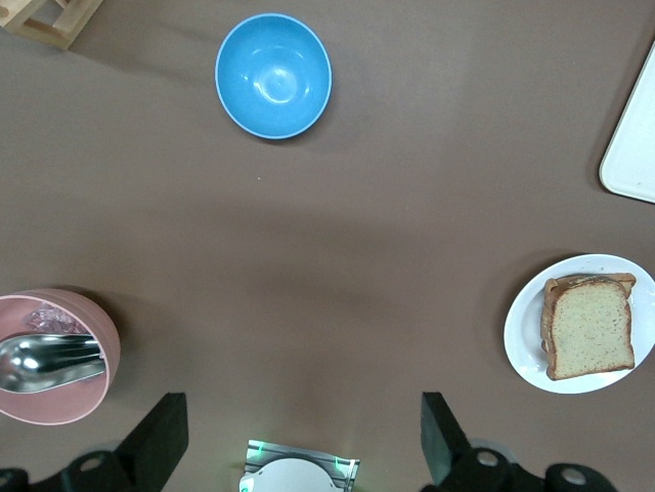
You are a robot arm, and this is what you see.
Please report the distance between the lens and point column 385, row 425. Measure in mm.
660mm
Please report the distance between the lens and the pink bowl at column 61, row 396. Measure in mm.
583mm
Please report the distance between the lens and point column 346, row 136. Measure in mm.
526mm
Please report the distance between the lens and point column 230, row 182. Measure in mm.
546mm
Please report the distance between the lens and point column 560, row 124. Measure in mm.
518mm
Please report the distance between the lens and point column 460, row 385. Measure in mm.
636mm
